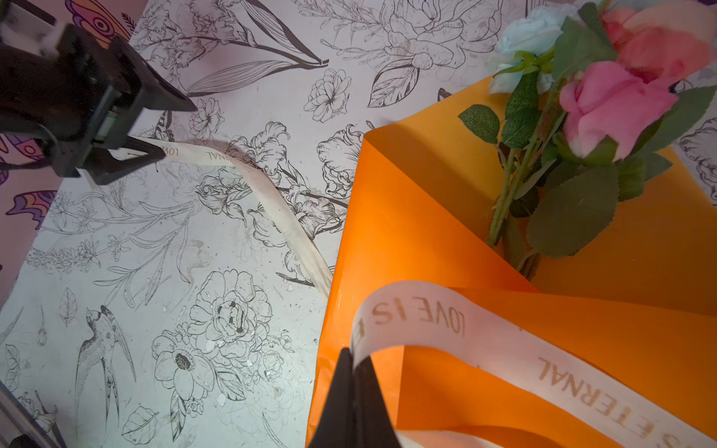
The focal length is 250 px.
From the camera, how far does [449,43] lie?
0.28m

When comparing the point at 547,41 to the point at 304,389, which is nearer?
the point at 547,41

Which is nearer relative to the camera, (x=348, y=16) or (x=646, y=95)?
(x=646, y=95)

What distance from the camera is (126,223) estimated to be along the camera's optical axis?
0.35 m

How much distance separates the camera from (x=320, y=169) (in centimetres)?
29.9

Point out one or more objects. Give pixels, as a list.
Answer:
- cream ribbon [504, 341]

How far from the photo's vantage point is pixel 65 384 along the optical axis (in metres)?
0.34

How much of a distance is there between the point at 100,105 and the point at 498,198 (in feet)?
1.13

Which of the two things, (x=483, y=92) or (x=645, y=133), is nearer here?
(x=645, y=133)

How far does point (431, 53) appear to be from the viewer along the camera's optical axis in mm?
287

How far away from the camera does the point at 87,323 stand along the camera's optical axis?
0.35m

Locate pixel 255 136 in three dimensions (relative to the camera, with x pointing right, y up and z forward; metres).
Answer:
(-0.124, 0.098, 0.324)

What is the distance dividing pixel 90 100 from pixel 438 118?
12.26 inches

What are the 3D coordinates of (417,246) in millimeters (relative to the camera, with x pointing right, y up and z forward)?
(58, -23, 222)

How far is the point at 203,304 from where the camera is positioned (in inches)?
12.20

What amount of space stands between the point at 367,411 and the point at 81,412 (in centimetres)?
48.6

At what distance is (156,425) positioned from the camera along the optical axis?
30.4 centimetres

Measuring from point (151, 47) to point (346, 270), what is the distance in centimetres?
44.4
